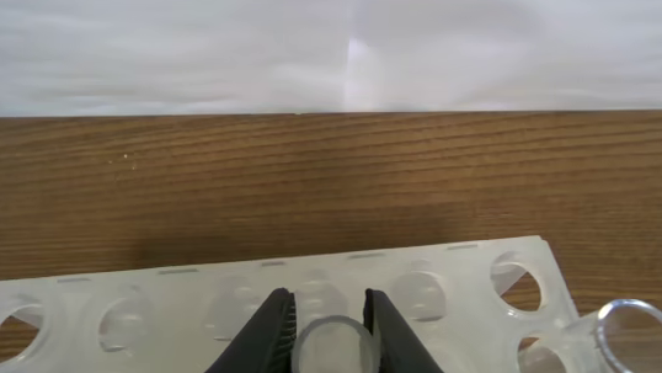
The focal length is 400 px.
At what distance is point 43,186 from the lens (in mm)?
255

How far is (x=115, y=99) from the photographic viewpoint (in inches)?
10.85

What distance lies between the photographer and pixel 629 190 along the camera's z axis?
26.2 centimetres

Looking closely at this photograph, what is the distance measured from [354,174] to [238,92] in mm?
97

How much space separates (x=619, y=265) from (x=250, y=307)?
0.721 feet

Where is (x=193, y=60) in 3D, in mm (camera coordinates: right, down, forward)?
(-86, -78, 251)

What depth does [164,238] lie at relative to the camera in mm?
234

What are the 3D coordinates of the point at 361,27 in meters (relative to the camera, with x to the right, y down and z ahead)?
(0.018, -0.093, 0.236)

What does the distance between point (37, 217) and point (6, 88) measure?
0.312ft

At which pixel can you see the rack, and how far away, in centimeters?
(84,309), 12.2 centimeters

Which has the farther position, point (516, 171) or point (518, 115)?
point (518, 115)

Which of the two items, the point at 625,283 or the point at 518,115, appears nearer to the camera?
the point at 625,283

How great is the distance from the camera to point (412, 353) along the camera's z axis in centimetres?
7.3

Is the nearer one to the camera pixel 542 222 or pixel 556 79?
pixel 542 222

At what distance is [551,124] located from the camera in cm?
29.3

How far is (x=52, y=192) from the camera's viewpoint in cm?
25.2

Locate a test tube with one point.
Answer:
(332,361)

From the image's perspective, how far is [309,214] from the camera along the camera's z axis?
24.3 centimetres

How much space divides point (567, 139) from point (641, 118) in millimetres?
66
